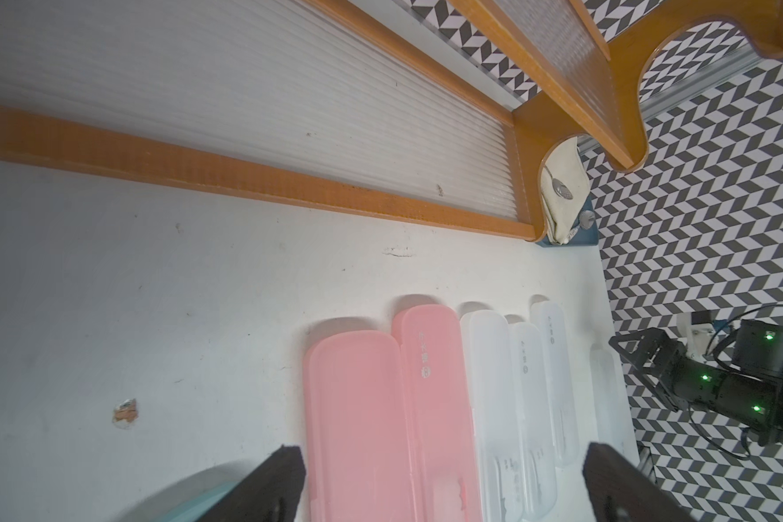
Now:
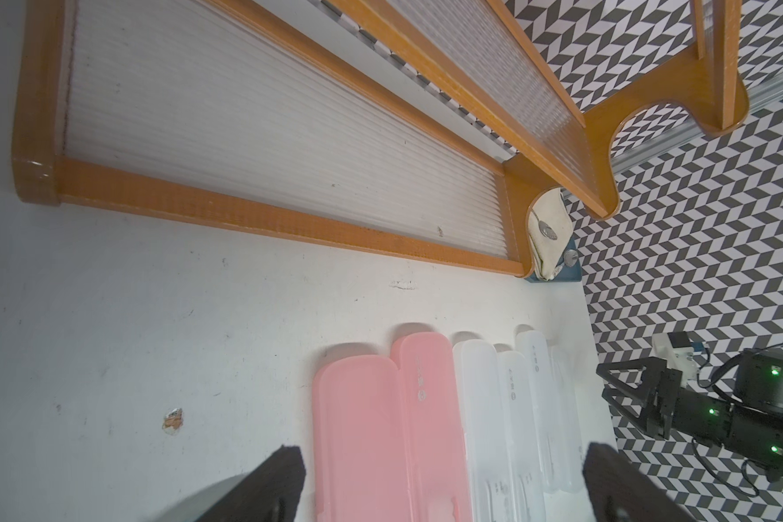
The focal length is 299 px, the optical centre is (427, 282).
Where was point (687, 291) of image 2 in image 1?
[715, 253]
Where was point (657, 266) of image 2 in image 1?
[682, 227]
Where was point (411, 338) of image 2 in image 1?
[413, 311]
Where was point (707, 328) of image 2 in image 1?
[736, 292]
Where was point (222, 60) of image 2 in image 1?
out of view
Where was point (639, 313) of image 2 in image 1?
[660, 279]
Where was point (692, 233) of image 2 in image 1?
[726, 188]
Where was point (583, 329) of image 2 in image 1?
[599, 297]
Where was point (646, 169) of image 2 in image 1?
[675, 116]
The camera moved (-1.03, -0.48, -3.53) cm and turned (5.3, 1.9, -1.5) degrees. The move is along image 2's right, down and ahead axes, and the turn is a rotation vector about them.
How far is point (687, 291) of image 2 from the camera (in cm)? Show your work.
Same point in image 1: (715, 253)
Lens distortion: small
Corrected for the turn = (715, 253) rotated by (-5.3, -1.9, 1.5) degrees = (696, 288)
Disparity in x = 696 - 687 = 9 px, too small to triangulate
Estimated depth ≈ 67.7 cm
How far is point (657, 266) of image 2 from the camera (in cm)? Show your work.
Same point in image 1: (682, 227)
Lens distortion: small
Corrected for the turn = (682, 227) rotated by (-5.3, -1.9, 1.5) degrees = (664, 263)
Disparity in x = 664 - 657 = 7 px, too small to triangulate
Estimated depth ≈ 71.8 cm
